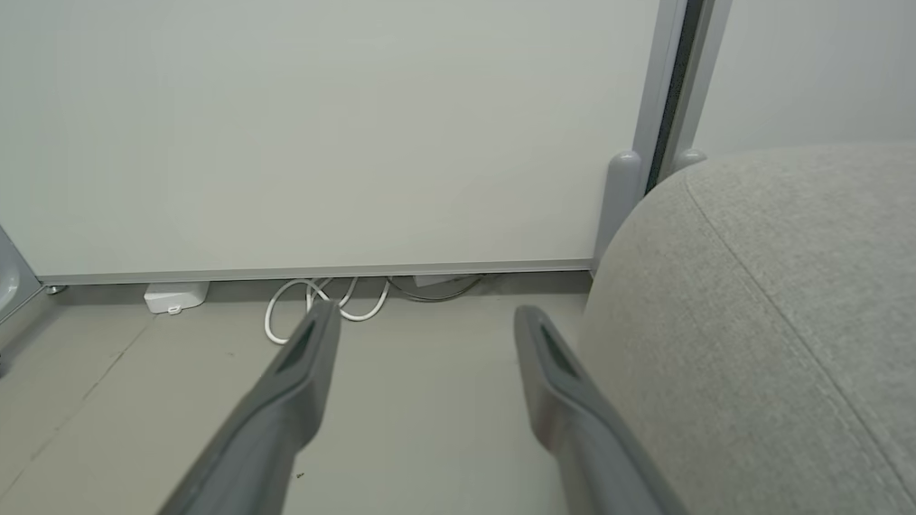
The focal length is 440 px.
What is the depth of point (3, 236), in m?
0.688
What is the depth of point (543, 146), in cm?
55.8
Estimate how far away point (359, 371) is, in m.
0.623
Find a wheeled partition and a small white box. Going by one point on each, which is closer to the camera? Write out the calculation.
Wheeled partition: pixel (262, 107), depth: about 54.6 cm
Small white box: pixel (176, 295), depth: about 75.4 cm
Compare the depths: 54.6 < 75.4
Closer to the camera: wheeled partition
